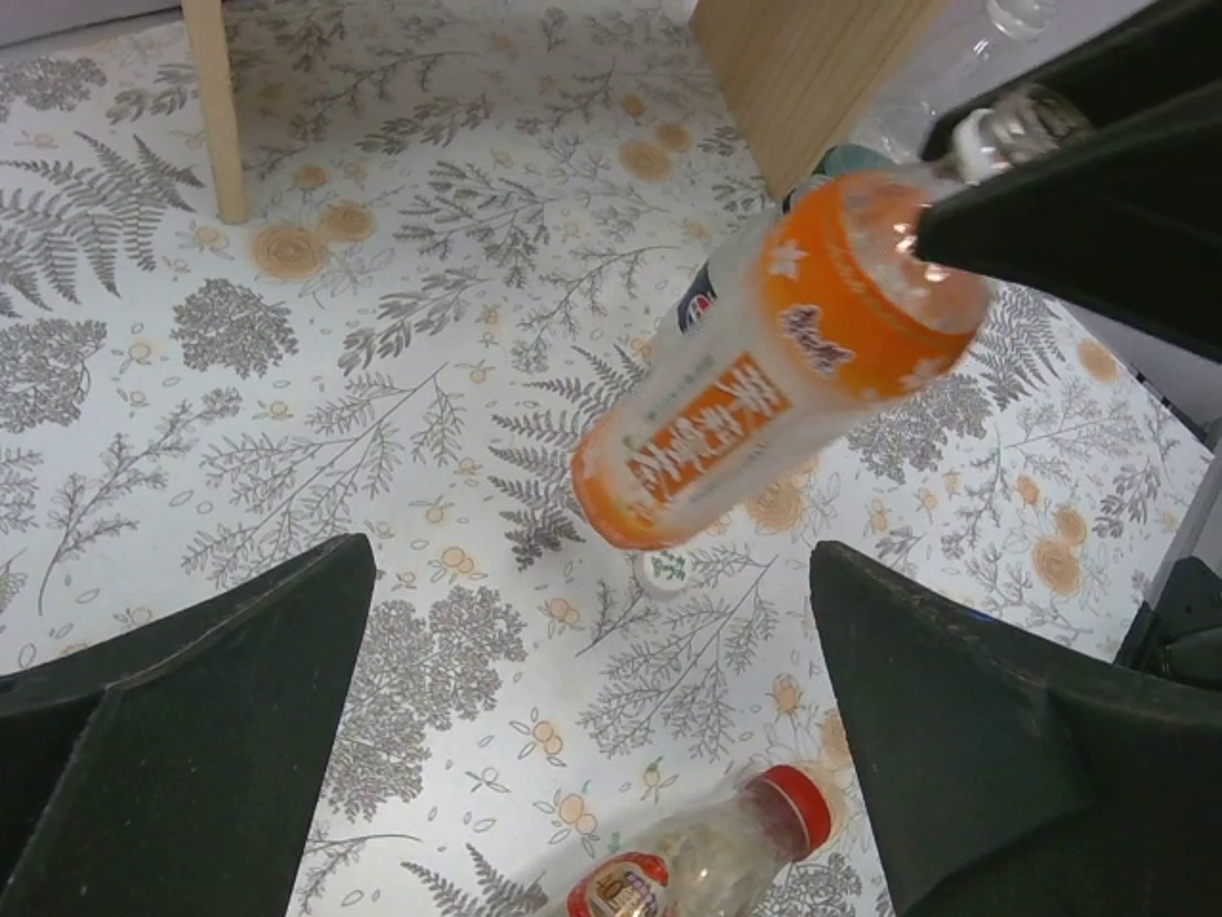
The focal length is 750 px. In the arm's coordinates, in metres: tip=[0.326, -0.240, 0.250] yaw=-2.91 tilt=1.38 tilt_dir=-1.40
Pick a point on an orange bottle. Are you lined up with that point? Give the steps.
Orange bottle: pixel (833, 325)
Where the gripper would land if it went straight down: (431, 727)
Gap right in the picture ~ 0.063 m
Gap up in the picture ~ 0.068 m
Picture right, in the arm's axes = (cos(yaw), sin(yaw)) = (cos(-2.91), sin(-2.91)) = (-0.973, -0.230)
Picture up, in the arm's axes = (-sin(yaw), cos(yaw)) = (0.230, -0.973)
Move = gap right * picture right + gap up * picture up = 0.063 * (-0.973, -0.230) + 0.068 * (0.230, -0.973) = (-0.046, -0.081) m
Goal = tip + move = (0.326, -0.240) + (-0.046, -0.081) = (0.280, -0.321) m
Distance to move = sqrt((-0.046)**2 + (-0.081)**2) = 0.093 m
Lined up (within 0.02 m)? 0.093 >= 0.02, so no
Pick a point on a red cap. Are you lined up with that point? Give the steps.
Red cap: pixel (804, 793)
Where the gripper would land if it went straight down: (431, 727)
Gap right in the picture ~ 0.170 m
Gap up in the picture ~ -0.026 m
Picture right, in the arm's axes = (cos(yaw), sin(yaw)) = (cos(-2.91), sin(-2.91)) = (-0.973, -0.230)
Picture up, in the arm's axes = (-sin(yaw), cos(yaw)) = (0.230, -0.973)
Move = gap right * picture right + gap up * picture up = 0.170 * (-0.973, -0.230) + (-0.026) * (0.230, -0.973) = (-0.171, -0.014) m
Goal = tip + move = (0.326, -0.240) + (-0.171, -0.014) = (0.155, -0.254) m
Distance to move = sqrt((-0.171)**2 + (-0.014)**2) = 0.172 m
Lined up (within 0.02 m)? 0.172 >= 0.02, so no
